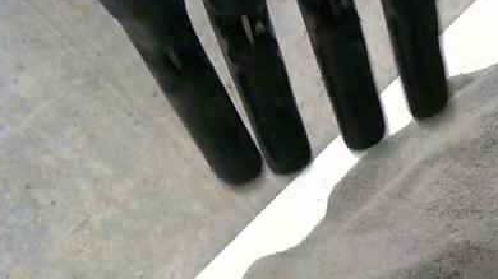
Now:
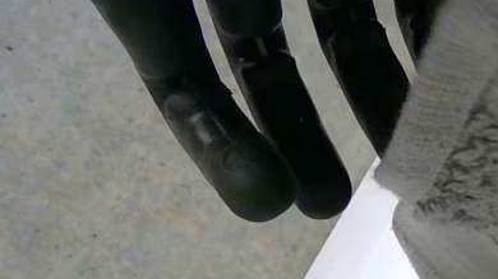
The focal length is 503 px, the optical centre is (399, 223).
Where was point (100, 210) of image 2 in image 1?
out of view
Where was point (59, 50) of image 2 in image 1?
out of view
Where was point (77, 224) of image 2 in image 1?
out of view
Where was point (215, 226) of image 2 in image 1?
out of view
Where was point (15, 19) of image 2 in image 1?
out of view
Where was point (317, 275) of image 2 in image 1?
out of view
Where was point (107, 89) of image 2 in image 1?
out of view
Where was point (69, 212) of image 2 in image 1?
out of view
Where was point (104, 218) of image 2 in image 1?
out of view
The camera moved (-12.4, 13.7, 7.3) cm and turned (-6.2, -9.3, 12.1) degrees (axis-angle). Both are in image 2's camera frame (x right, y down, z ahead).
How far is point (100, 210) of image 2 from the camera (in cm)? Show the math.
In image 1: out of view, so can't triangulate
Estimated depth ~ 52.4 cm
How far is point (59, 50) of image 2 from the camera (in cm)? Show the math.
In image 1: out of view, so can't triangulate
Estimated depth ~ 50.1 cm
